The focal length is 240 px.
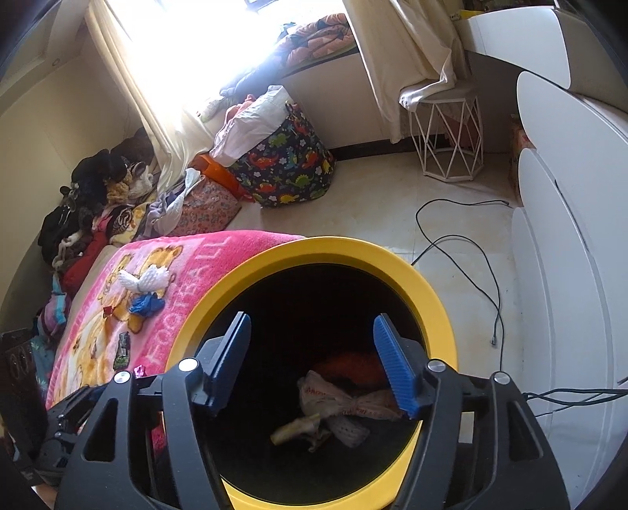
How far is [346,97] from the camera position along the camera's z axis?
1094 mm

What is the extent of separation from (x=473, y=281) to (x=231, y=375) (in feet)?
2.529

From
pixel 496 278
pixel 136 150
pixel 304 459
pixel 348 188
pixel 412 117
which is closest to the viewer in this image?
pixel 304 459

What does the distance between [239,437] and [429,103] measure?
1.175m

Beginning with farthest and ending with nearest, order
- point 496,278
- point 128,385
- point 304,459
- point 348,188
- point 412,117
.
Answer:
1. point 348,188
2. point 412,117
3. point 496,278
4. point 304,459
5. point 128,385

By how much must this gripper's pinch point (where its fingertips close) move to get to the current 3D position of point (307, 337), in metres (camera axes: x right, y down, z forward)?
(-0.007, 0.076, 0.198)

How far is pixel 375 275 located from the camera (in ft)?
0.695

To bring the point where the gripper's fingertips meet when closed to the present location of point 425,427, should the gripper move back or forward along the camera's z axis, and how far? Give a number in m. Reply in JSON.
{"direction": "back", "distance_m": 0.079}

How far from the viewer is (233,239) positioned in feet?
1.270

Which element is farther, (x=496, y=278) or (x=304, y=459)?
(x=496, y=278)

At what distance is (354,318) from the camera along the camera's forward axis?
0.933 ft

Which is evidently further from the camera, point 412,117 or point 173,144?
point 173,144

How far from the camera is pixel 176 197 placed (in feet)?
4.254

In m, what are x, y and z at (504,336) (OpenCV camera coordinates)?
(0.532, 0.217, 0.481)

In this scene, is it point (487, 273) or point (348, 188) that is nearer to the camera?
point (487, 273)

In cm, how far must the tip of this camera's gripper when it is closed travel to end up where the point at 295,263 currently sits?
13.5

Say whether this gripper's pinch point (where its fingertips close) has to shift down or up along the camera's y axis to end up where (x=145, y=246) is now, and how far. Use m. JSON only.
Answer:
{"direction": "up", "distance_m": 0.066}

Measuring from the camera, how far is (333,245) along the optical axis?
0.781 feet

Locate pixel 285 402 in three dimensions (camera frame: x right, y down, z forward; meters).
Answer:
(-0.041, 0.226, 0.326)

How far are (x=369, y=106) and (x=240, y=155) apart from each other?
73.7 centimetres

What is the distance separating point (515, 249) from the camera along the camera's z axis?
54.8 cm

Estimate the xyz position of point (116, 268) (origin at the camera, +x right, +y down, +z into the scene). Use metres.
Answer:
(-0.712, 0.038, 0.660)

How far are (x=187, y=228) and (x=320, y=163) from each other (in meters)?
0.880

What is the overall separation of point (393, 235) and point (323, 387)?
0.723 m

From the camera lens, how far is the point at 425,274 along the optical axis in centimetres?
73.8

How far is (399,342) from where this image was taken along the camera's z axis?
92 mm

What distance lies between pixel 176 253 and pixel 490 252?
91.2 cm
